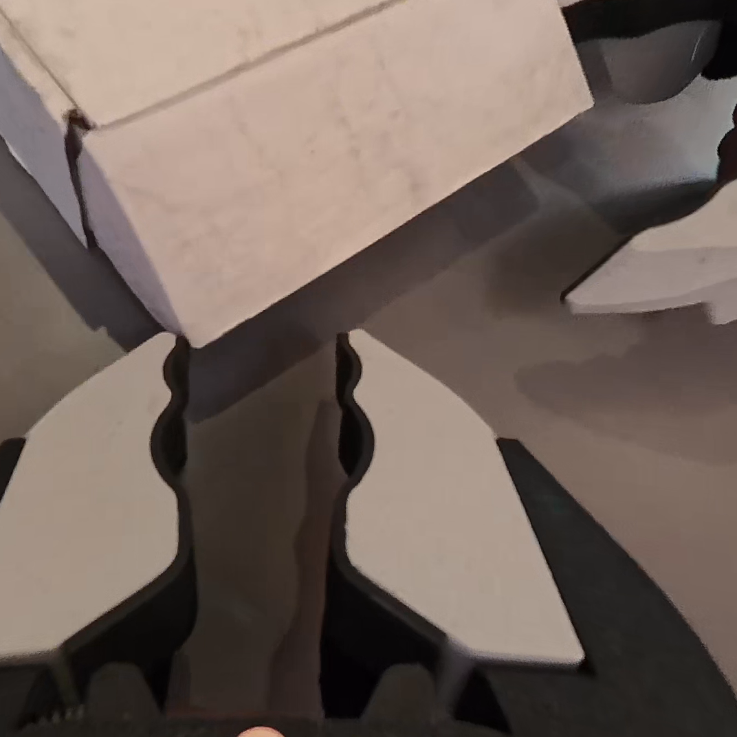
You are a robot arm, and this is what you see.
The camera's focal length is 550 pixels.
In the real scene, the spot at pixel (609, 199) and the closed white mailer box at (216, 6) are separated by 16.6 centimeters, point to point.
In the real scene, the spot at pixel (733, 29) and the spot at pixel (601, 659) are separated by 21.0 centimeters, point to point.
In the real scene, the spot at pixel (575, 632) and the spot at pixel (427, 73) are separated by 13.7 centimeters, point to point.
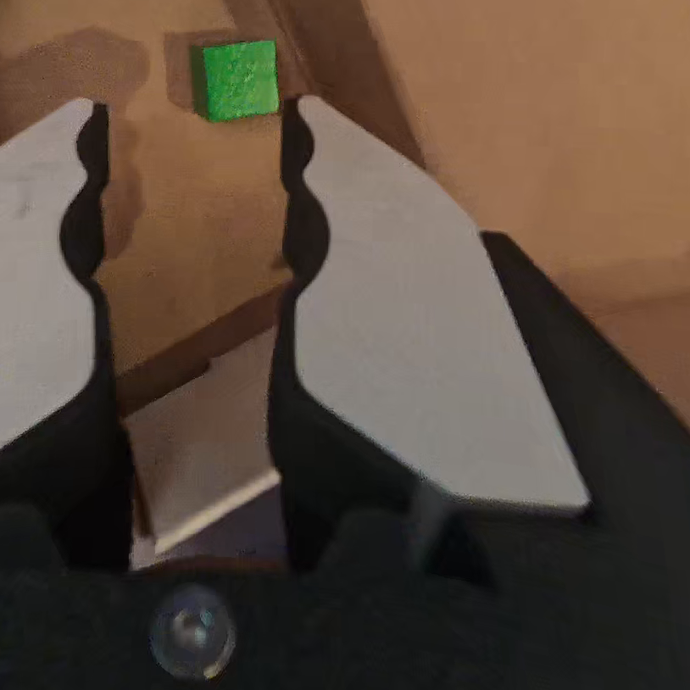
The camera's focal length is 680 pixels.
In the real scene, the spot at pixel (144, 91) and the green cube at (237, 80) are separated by 3.1 centimeters, point to point.
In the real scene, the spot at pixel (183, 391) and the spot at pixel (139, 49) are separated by 10.5 centimeters, point to point.
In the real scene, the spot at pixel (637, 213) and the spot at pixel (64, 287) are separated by 13.4 centimeters, point to point.
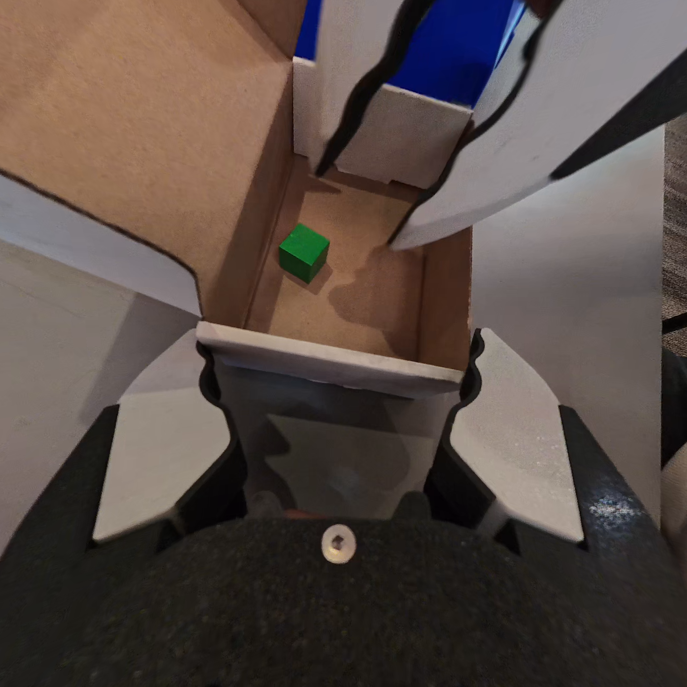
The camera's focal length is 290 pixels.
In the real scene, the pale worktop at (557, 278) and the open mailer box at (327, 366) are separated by 19.2 centimeters, point to point.
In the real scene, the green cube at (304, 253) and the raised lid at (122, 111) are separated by 8.5 centimeters, point to point.
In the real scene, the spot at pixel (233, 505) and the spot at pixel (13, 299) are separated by 15.0 centimeters, point to point.
